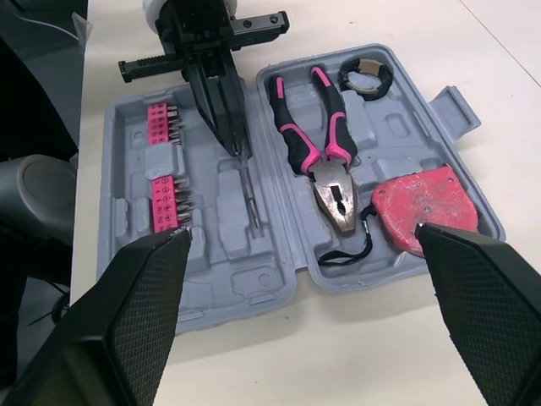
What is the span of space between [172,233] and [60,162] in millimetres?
357

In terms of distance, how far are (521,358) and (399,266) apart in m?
0.144

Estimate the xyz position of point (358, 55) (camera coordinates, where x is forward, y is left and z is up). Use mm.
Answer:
(283, -75, 128)

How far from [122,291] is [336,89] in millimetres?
243

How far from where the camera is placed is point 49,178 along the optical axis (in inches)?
13.87

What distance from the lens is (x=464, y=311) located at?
78 millimetres

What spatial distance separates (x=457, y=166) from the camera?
0.227 m

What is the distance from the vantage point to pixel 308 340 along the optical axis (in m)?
0.206

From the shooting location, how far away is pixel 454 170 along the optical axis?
0.228 metres

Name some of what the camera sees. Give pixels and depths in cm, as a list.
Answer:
- grey tool case (221, 280): 21.6 cm

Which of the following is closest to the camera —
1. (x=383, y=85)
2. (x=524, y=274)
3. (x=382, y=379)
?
(x=524, y=274)

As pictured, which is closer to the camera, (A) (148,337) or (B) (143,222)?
(A) (148,337)

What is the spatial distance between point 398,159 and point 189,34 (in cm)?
16.3

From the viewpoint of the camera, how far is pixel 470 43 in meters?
0.326

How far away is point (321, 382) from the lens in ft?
0.639

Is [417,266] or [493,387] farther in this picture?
[417,266]

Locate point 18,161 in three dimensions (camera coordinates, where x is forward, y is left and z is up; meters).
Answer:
(0.339, 0.259, 0.046)

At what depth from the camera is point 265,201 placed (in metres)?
0.224
